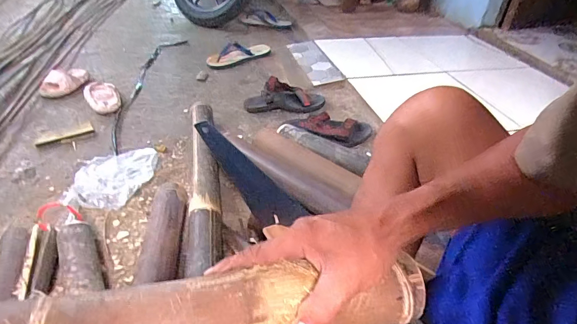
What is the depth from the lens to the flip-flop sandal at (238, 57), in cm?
146.5
